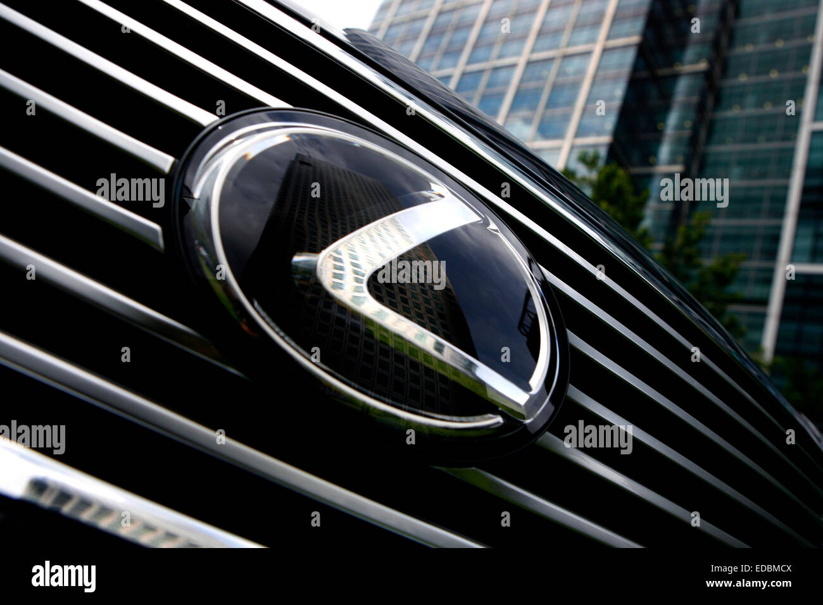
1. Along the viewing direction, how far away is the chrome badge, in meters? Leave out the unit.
0.184
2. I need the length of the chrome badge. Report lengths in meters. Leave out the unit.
0.145
